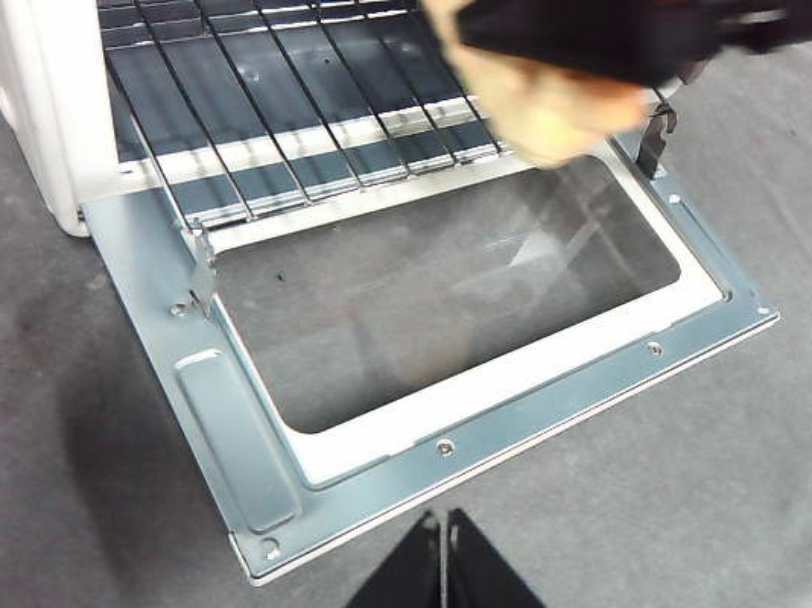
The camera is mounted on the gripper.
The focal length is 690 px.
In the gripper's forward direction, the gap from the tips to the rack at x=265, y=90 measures 260 millimeters.
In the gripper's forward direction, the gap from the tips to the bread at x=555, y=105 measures 143 millimeters.
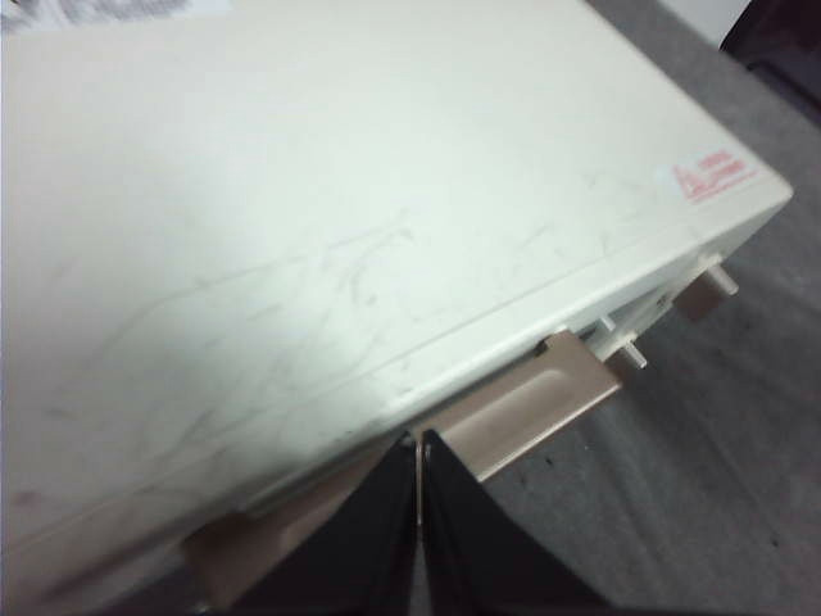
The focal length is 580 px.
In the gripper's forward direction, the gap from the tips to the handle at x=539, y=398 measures 45 millimeters.
